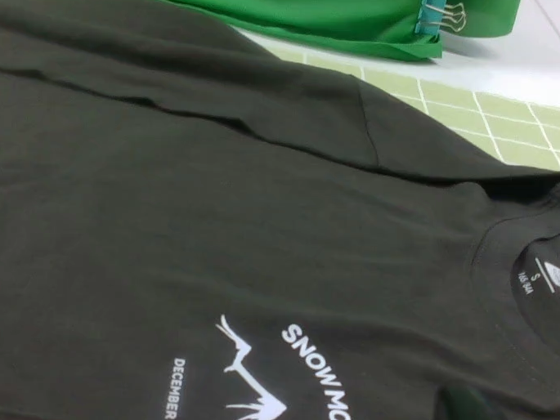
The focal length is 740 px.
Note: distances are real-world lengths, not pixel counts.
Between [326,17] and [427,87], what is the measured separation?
0.348 feet

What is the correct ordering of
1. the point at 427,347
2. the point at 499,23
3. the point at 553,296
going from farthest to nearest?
the point at 499,23 > the point at 553,296 > the point at 427,347

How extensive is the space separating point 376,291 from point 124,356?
0.135 meters

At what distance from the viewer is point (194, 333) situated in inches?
12.58

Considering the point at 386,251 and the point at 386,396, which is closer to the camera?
the point at 386,396

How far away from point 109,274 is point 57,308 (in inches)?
1.28

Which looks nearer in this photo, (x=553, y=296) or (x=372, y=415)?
(x=372, y=415)

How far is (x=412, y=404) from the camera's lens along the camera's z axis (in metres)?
0.314

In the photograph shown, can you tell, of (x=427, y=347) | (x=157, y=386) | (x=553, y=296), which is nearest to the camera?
(x=157, y=386)

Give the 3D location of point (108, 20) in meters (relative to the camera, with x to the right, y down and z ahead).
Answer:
(-0.121, -0.134, 0.534)

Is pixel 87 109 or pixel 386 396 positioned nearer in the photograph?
pixel 386 396

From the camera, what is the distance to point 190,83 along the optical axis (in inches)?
20.04

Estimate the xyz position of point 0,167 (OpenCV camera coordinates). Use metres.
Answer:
(-0.144, -0.021, 0.386)

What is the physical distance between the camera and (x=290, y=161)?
1.519 ft

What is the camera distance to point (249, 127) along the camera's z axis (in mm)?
481

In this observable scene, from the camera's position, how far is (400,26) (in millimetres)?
648

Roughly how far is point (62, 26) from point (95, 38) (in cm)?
2.4

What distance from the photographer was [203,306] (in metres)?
0.335

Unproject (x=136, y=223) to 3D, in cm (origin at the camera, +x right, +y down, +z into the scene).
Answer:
(-7.2, 0.7, 37.5)

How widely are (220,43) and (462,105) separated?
0.670 ft

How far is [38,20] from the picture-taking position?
51.1 centimetres

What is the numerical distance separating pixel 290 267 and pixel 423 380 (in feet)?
0.288

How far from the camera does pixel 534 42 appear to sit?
2.583 feet
